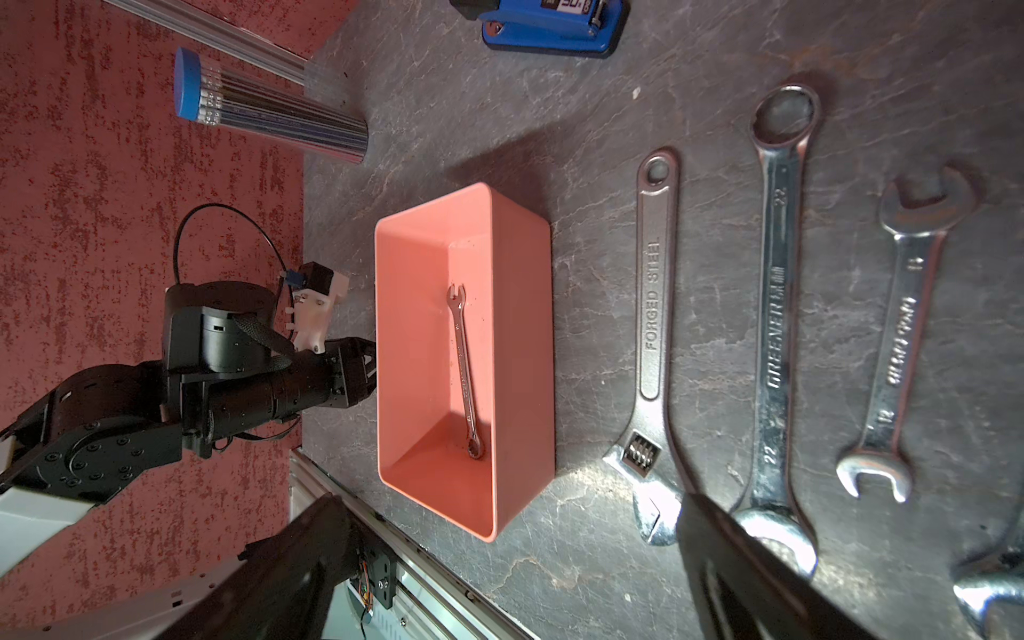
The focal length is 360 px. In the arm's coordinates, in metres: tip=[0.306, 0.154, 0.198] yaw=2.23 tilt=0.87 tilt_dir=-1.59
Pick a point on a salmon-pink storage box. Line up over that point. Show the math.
Salmon-pink storage box: pixel (471, 241)
Going straight down, the gripper lands at: (705, 408)
Gap right in the image ≈ -0.217 m
Gap up in the image ≈ 0.133 m
Image right, in the arm's axes = (cos(yaw), sin(yaw)) = (cos(2.23), sin(2.23)) = (-0.612, 0.790)
Image up, in the arm's axes = (-sin(yaw), cos(yaw)) = (-0.790, -0.612)
Move = gap right · image right + gap up · image up = -0.217 · (-0.612, 0.790) + 0.133 · (-0.790, -0.612) = (0.028, -0.253) m
Target = tip + move = (0.306, 0.154) + (0.028, -0.253) = (0.334, -0.099) m
Distance to move = √(0.028² + (-0.253)²) = 0.255 m
Already lined up (within 0.02 m)? 0.255 ≥ 0.02, so no
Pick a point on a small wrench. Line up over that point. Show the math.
Small wrench: pixel (919, 228)
Going straight down, the gripper lands at: (705, 408)
Gap right in the image ≈ 0.094 m
Gap up in the image ≈ 0.093 m
Image right, in the arm's axes = (cos(yaw), sin(yaw)) = (cos(2.23), sin(2.23)) = (-0.612, 0.790)
Image up, in the arm's axes = (-sin(yaw), cos(yaw)) = (-0.790, -0.612)
Move = gap right · image right + gap up · image up = 0.094 · (-0.612, 0.790) + 0.093 · (-0.790, -0.612) = (-0.131, 0.017) m
Target = tip + move = (0.306, 0.154) + (-0.131, 0.017) = (0.175, 0.171) m
Distance to move = √((-0.131)² + 0.017²) = 0.132 m
Already lined up (within 0.02 m)? 0.132 ≥ 0.02, so no
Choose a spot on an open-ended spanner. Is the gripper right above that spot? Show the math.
Open-ended spanner: pixel (766, 512)
Going straight down, the gripper lands at: (705, 408)
Gap right in the image ≈ 0.031 m
Gap up in the image ≈ -0.051 m
Image right, in the arm's axes = (cos(yaw), sin(yaw)) = (cos(2.23), sin(2.23)) = (-0.612, 0.790)
Image up, in the arm's axes = (-sin(yaw), cos(yaw)) = (-0.790, -0.612)
Move = gap right · image right + gap up · image up = 0.031 · (-0.612, 0.790) + (-0.051) · (-0.790, -0.612) = (0.021, 0.056) m
Target = tip + move = (0.306, 0.154) + (0.021, 0.056) = (0.327, 0.210) m
Distance to move = √(0.021² + 0.056²) = 0.060 m
Lined up (within 0.02 m)? 0.060 ≥ 0.02, so no
